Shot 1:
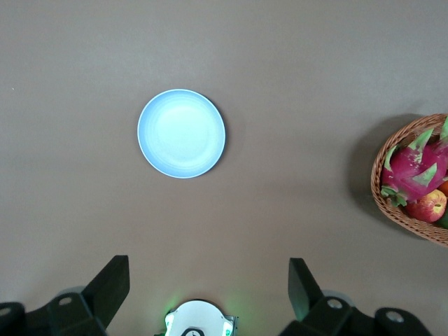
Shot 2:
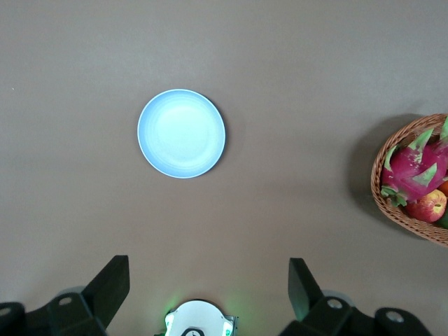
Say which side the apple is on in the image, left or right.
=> Right
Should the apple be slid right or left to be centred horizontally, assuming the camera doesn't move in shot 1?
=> Left
